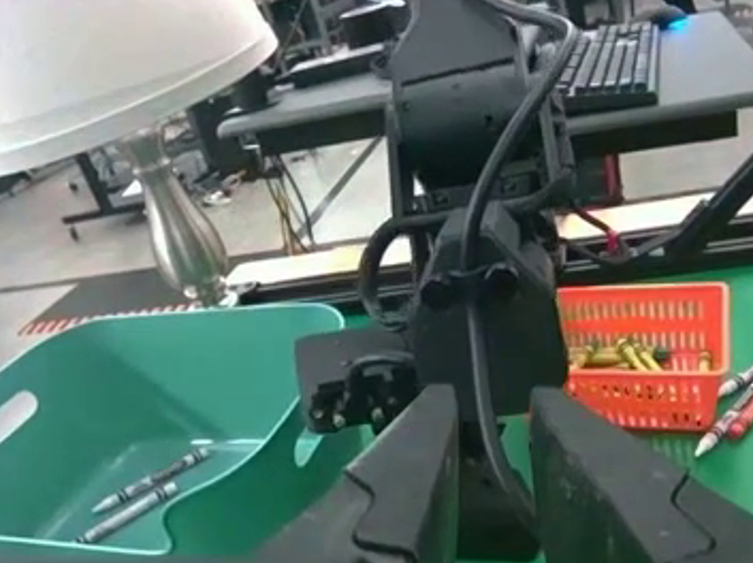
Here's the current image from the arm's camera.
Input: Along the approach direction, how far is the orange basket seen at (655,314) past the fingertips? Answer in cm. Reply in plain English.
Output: 39.3 cm from the fingertips.
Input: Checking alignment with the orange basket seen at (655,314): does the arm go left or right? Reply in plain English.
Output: For the orange basket seen at (655,314), it's right.
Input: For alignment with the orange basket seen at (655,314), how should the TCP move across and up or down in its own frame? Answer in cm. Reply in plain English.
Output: Move the gripper 15.8 cm to the right and 13.7 cm down.
